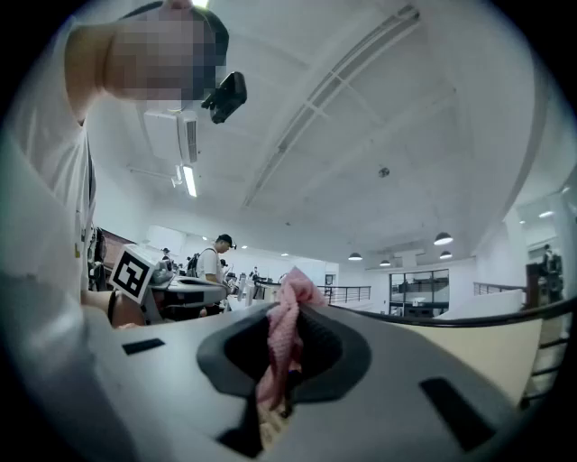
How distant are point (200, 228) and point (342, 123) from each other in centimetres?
446.9

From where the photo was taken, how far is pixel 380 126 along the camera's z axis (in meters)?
1.686

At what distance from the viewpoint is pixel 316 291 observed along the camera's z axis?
0.111 metres

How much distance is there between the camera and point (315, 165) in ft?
9.098

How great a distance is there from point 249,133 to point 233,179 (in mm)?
1401

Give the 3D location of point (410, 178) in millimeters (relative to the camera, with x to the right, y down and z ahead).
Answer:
(2777, -1248, 2378)

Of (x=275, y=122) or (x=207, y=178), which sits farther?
(x=207, y=178)

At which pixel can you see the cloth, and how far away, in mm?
(281, 347), 76 mm

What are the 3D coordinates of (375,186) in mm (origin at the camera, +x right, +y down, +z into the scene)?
(2103, -1132, 2905)

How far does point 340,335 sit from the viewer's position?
5.6cm

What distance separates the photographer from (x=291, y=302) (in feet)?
0.314

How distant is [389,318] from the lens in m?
0.822

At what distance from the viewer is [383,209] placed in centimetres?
355.9

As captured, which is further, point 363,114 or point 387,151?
point 387,151

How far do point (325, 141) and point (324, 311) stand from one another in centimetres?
282.3

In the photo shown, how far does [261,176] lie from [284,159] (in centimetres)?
65.3

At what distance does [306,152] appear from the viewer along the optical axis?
8.156 feet

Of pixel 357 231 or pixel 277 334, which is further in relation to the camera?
pixel 357 231
